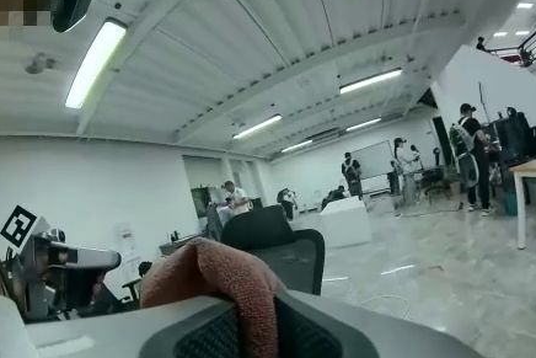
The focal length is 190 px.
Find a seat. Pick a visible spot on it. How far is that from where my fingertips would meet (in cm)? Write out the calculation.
Where the fingertips would meet: at (255, 285), depth ≈ 10.7 cm
Seat: at (263, 233), depth ≈ 76.9 cm
Forward = object depth - fingertip depth = 76.9 - 10.7 = 66.2 cm
Right of the fingertips ≈ -0.8 cm
Down from the fingertips ≈ 9.4 cm
Distance = sqrt(forward^2 + right^2 + down^2) = sqrt(66.2^2 + (-0.8)^2 + 9.4^2) = 66.9 cm
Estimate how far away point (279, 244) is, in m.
0.741
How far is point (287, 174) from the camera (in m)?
5.685
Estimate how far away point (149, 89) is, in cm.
216.6
